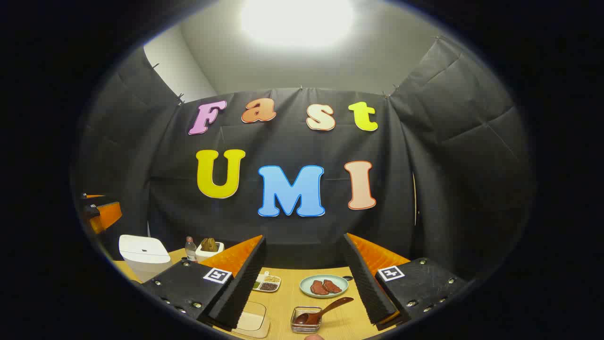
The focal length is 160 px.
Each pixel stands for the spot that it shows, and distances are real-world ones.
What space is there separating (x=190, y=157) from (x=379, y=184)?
1.225 metres

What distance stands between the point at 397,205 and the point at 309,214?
0.534 metres

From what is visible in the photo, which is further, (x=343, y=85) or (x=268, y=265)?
(x=343, y=85)

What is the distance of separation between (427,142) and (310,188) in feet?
2.694

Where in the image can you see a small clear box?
[306,319]

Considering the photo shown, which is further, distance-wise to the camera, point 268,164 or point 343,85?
point 343,85

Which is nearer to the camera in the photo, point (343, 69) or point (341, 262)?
point (341, 262)

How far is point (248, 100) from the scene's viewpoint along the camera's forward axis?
957mm

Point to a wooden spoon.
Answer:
[326,310]

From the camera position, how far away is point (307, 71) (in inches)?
73.06

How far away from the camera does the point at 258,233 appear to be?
747mm

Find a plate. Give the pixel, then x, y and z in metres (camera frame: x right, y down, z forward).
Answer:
[324, 286], at (0.087, 0.523, 0.445)

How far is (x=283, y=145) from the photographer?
2.983 feet

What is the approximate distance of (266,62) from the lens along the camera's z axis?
1.677 metres

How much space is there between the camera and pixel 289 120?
96.6 centimetres

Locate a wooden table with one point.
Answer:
[283,302]

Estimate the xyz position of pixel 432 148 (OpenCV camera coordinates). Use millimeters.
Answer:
(789, -166, 672)

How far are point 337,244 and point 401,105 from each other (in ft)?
4.086

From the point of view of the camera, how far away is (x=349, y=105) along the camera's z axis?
1037mm

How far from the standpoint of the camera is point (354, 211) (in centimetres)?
79.7

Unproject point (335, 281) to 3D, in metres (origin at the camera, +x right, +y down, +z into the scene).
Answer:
(0.140, 0.540, 0.493)
